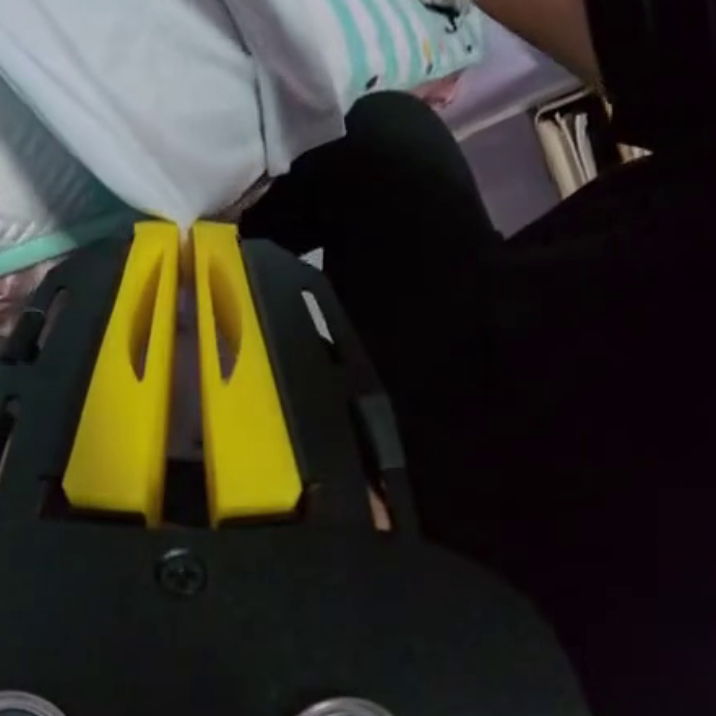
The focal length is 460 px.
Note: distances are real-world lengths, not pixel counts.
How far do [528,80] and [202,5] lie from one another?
1291 millimetres

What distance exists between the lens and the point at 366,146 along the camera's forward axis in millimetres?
570

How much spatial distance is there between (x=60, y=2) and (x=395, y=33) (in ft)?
2.301

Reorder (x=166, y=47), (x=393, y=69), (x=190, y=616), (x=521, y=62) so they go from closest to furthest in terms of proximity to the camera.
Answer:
1. (x=190, y=616)
2. (x=166, y=47)
3. (x=393, y=69)
4. (x=521, y=62)

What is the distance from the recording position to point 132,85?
0.885 ft

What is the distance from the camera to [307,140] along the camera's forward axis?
501mm

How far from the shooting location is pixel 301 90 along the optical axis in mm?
460

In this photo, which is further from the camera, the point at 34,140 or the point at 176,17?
the point at 176,17

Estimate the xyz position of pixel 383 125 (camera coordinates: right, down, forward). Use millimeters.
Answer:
(50, -308, 579)

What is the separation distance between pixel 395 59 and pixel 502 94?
75.5cm

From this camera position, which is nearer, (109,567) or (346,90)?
(109,567)

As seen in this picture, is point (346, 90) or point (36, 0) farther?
point (346, 90)

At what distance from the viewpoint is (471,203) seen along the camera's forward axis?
583mm

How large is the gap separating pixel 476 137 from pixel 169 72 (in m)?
1.102

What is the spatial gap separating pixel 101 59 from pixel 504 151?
117.0cm

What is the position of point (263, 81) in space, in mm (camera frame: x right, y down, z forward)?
(-84, -280, 404)

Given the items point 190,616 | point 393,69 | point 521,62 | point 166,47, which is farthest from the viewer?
point 521,62

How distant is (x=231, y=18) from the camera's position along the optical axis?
0.359 meters

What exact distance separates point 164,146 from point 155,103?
0.124 feet

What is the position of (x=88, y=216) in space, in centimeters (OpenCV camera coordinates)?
(-18.8, -9.4, 27.0)

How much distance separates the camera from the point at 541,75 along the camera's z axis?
1244 mm

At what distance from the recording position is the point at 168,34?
0.965 feet

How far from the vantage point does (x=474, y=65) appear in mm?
1295
